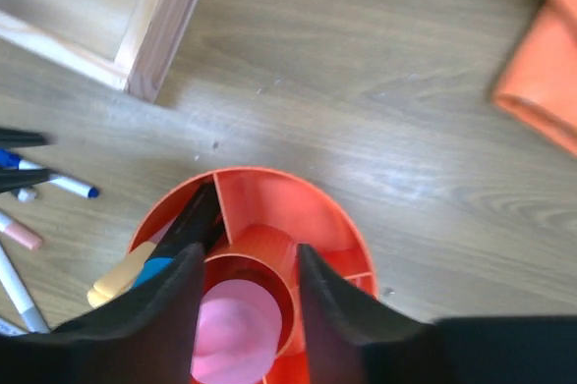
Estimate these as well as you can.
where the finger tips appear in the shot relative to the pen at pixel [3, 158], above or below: below
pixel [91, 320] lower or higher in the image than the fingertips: lower
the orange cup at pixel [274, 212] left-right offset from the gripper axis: right by 14 millimetres
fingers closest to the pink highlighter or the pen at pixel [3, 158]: the pink highlighter
